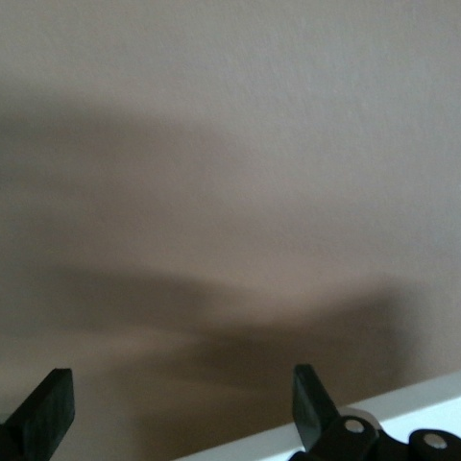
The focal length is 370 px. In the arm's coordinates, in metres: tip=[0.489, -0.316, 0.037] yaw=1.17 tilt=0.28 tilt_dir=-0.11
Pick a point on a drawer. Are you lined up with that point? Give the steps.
Drawer: at (445, 401)
Where the gripper would land: (183, 322)
Gap right in the picture ≈ 0.092 m
Gap up in the picture ≈ 0.012 m (as if seen from straight overhead; perspective puts the point's pixel below the landing spot)
Picture right, in the arm's axes = (cos(yaw), sin(yaw)) = (cos(1.17), sin(1.17)) = (0.390, 0.921)
Picture up, in the arm's axes = (-sin(yaw), cos(yaw)) = (-0.921, 0.390)
Move = gap right × picture right + gap up × picture up = 0.092 × (0.390, 0.921) + 0.012 × (-0.921, 0.390) = (0.025, 0.089) m
New position = tip + move = (0.489, -0.316) + (0.025, 0.089) = (0.514, -0.227) m
Length of the move = √(0.025² + 0.089²) = 0.092 m
Lined up (within 0.02 m)? 0.092 ≥ 0.02, so no
